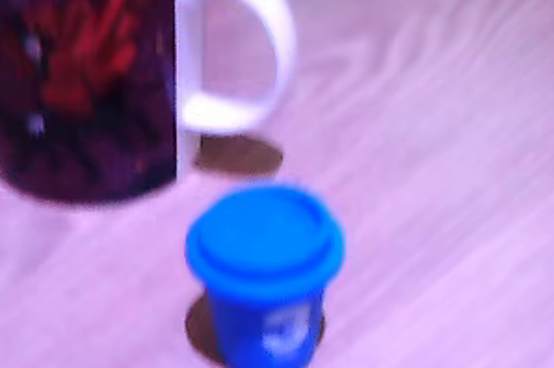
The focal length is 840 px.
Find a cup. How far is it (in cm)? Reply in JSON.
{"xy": [264, 249], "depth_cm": 18.7}
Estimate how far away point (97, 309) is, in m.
0.23
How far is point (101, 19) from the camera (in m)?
0.22
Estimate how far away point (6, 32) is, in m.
0.22
